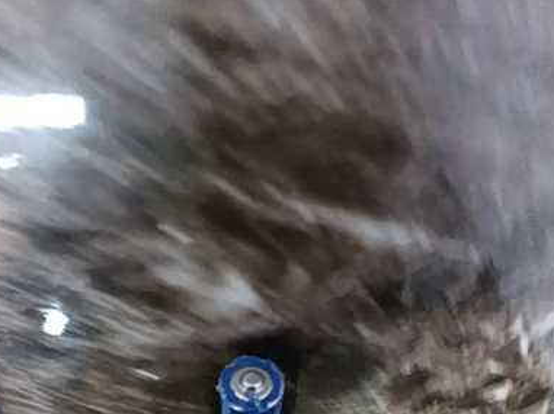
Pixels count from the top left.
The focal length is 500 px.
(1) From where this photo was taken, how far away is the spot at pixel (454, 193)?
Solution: It's about 0.062 metres away.
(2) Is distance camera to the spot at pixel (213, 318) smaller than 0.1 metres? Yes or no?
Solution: Yes.
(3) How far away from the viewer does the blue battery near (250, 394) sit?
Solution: I'd estimate 0.077 metres.
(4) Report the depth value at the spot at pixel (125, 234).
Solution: That's 0.063 metres.
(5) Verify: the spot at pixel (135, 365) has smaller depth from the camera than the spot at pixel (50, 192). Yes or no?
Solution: No.
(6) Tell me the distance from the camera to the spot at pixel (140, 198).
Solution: 0.060 metres.
